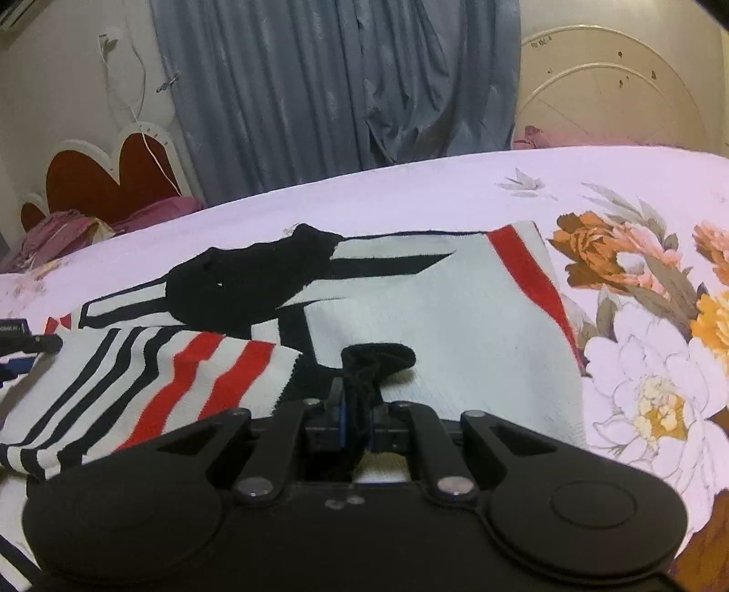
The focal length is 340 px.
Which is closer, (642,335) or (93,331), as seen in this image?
(642,335)

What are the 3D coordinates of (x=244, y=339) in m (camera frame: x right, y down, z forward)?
(-0.070, 0.018, 0.199)

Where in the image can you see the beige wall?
(59, 82)

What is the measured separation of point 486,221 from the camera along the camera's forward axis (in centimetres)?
26.5

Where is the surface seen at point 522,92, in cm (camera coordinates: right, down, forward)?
(69.5, -92.4, 109.1)

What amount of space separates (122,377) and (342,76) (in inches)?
51.55

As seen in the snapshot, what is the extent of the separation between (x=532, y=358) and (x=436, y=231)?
12.9cm

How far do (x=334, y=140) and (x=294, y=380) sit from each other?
1295 millimetres

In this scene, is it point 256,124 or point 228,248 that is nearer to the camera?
point 228,248

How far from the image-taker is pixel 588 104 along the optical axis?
1.060 meters

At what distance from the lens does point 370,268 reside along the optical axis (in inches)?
9.02

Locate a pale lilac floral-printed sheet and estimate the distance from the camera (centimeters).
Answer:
(409, 191), 32.5 centimeters

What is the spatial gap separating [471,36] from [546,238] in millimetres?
1199

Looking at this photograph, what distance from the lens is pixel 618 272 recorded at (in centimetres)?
19.0

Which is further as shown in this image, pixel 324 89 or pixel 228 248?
pixel 324 89

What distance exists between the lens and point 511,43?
85.7cm

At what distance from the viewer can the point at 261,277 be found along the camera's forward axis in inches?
9.70

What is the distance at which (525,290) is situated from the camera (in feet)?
0.576

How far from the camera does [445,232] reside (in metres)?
0.240
